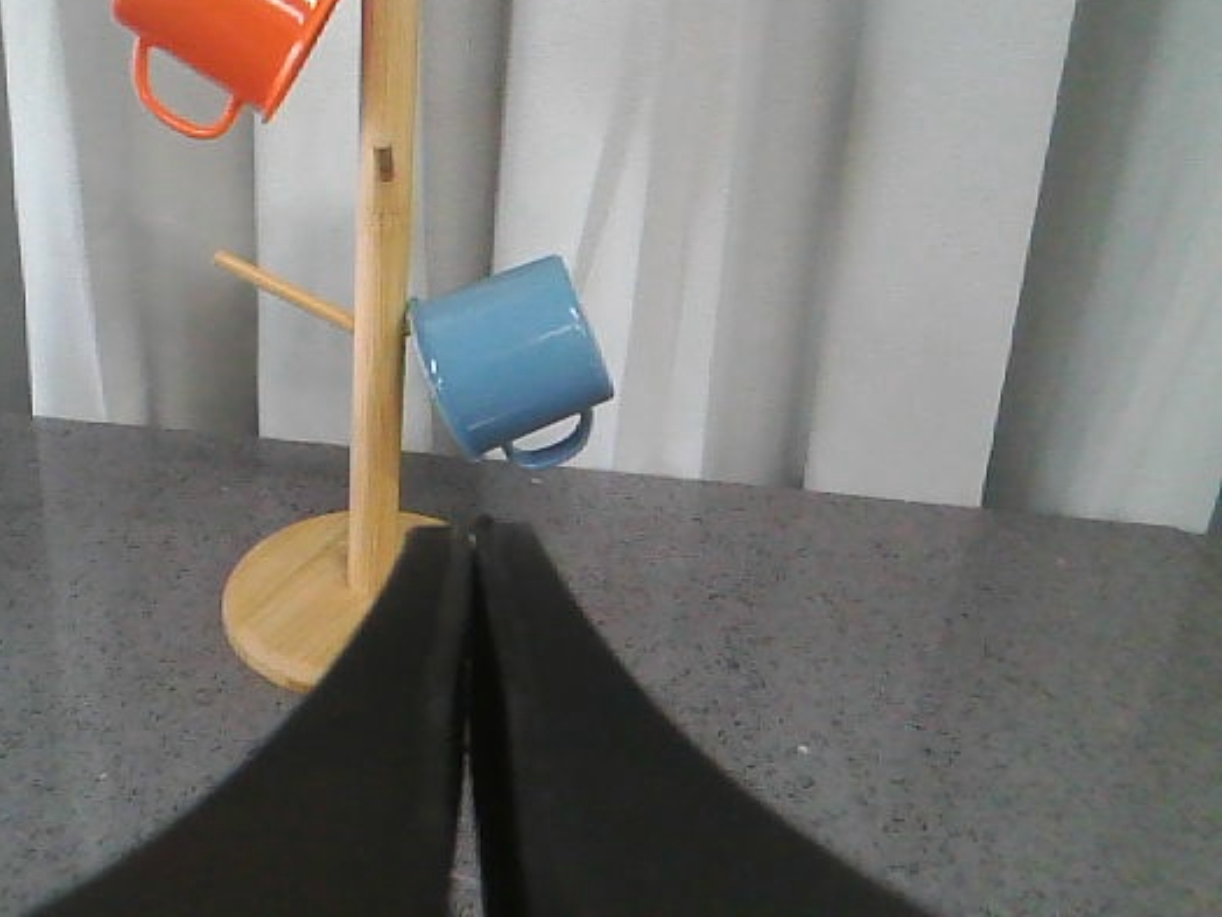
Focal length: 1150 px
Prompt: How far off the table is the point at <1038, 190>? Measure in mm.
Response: 184

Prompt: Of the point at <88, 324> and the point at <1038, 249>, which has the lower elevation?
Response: point at <88, 324>

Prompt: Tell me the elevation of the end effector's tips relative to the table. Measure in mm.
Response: 246

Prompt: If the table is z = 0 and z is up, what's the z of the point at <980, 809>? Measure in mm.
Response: 0

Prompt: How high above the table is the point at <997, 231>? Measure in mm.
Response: 162

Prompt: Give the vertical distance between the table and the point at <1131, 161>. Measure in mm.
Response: 198

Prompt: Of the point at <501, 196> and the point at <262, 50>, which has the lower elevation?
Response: point at <501, 196>

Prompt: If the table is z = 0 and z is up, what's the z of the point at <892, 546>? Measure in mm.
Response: 0

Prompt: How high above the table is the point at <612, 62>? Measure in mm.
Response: 232

